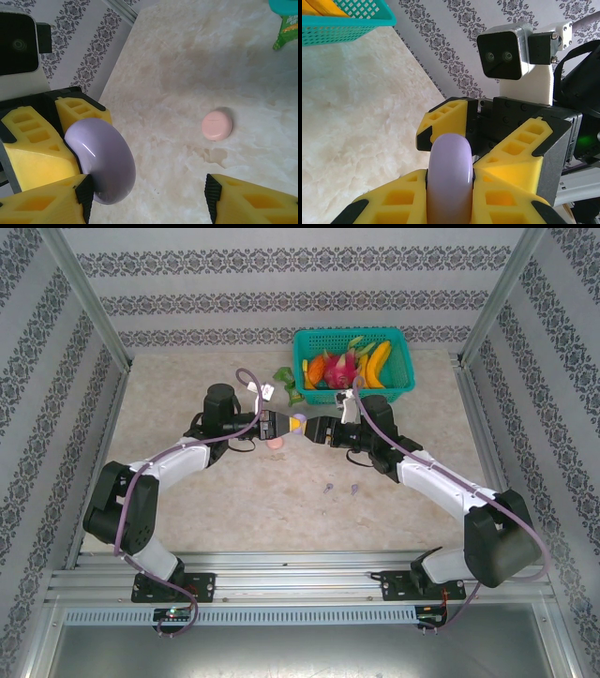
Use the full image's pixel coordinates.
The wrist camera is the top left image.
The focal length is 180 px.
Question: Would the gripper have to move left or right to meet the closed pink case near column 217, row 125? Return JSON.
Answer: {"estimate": "right"}

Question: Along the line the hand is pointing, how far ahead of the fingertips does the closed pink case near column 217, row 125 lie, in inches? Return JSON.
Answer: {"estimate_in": 6.9}

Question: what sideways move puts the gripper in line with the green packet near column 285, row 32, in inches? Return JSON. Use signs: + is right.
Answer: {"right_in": 7.7}

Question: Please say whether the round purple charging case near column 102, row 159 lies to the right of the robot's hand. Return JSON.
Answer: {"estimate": false}

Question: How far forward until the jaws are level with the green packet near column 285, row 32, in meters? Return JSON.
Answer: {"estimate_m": 0.215}

